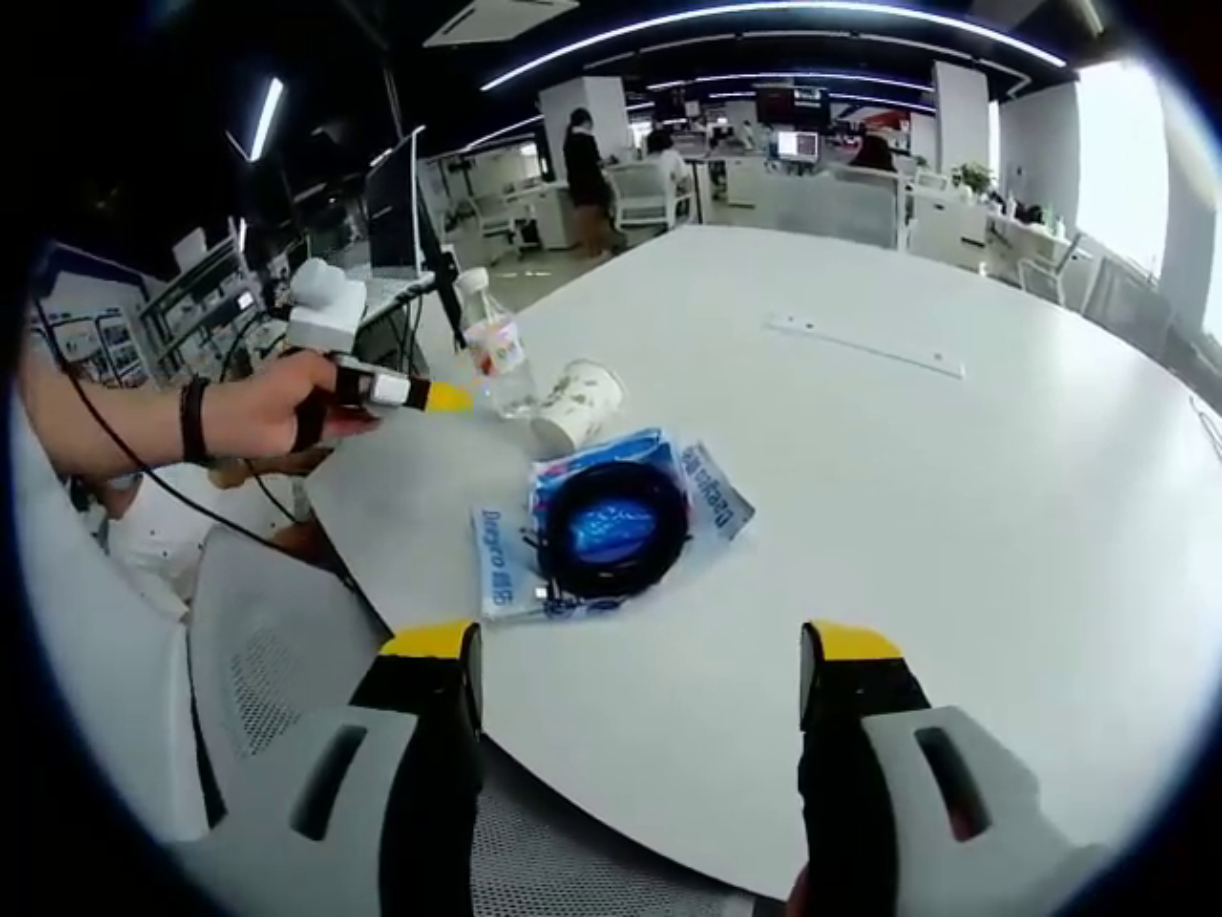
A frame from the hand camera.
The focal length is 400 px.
Query: How far does the camera sit from the bottle at 489,329?
Result: 38.1 cm
Query: What width must the gripper clear to close on the cup at 587,392?
Result: 5.6 cm
Query: How long is the cup at 587,392 please?
Result: 9.4 cm
Query: Please report the distance between the lens and the cup at 587,392.
Result: 37.5 cm
